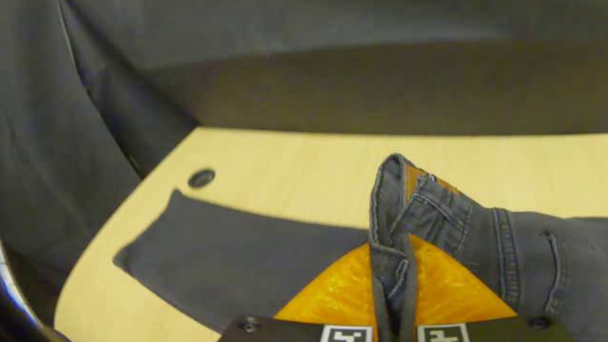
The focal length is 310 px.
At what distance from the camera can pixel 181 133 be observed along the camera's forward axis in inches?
26.07

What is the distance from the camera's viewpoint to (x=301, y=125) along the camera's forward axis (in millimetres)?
510

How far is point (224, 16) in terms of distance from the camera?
36.2cm

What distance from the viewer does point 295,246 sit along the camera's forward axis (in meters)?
0.34

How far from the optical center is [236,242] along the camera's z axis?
36.9 cm

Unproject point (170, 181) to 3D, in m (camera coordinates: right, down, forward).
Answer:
(-0.247, 0.033, 0.532)

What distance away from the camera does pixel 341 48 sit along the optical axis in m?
0.34

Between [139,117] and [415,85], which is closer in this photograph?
[415,85]

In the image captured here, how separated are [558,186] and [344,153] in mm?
309

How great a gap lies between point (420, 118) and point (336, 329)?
0.39m

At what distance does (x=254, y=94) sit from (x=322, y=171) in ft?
0.58

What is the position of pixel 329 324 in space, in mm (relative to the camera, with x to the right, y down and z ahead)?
(4, 55, 86)

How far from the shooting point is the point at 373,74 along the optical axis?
1.195ft

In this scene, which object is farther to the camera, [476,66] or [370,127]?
[370,127]

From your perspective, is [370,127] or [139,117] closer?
[370,127]

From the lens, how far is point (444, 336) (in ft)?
0.22

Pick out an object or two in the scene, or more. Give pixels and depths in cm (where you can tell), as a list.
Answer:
- waistband (389, 213)
- wooden table (542, 170): 30.8 cm

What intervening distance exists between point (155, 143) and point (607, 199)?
85.7 centimetres
